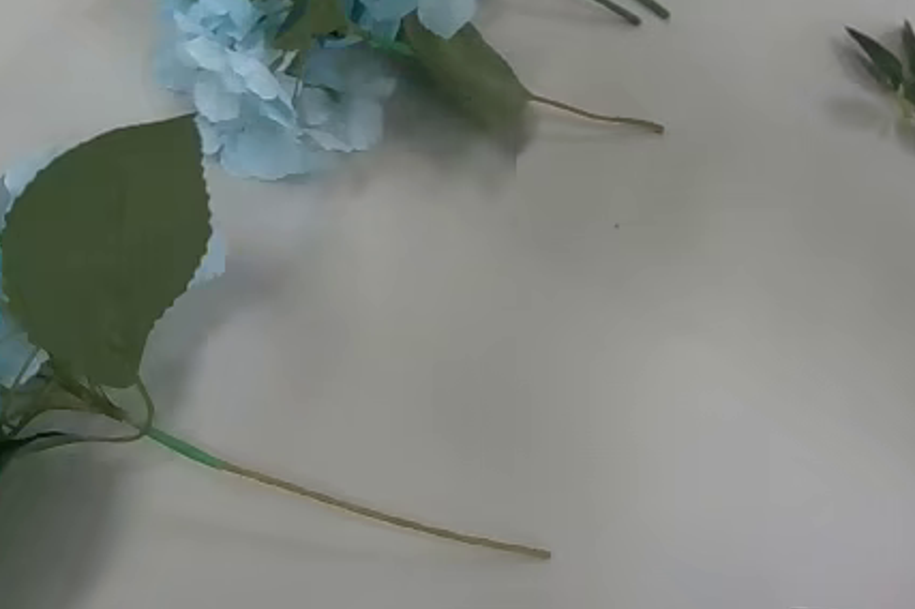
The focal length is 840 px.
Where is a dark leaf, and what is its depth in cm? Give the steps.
Location: (91, 256)
Edges: (43, 347), (169, 120)
Size in pixels = √((169 − 43)² + (347 − 120)²) = 260 px
Physical size ≈ 8.9 cm
Distance from the camera = focal length × physical size ÷ size in pixels = 840 × 8.9 ÷ 260 = 28.8 cm
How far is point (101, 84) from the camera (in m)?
0.431
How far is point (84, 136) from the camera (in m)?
0.412
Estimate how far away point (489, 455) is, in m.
0.377
